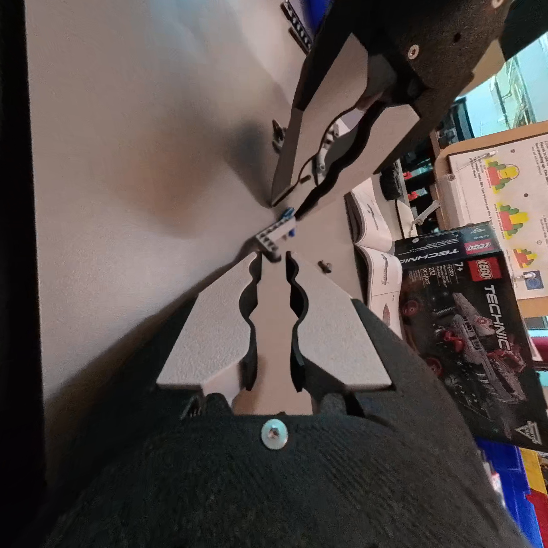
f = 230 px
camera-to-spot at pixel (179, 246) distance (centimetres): 12.1
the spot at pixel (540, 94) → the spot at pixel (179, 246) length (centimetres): 747.0
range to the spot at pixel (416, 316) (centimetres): 37.9
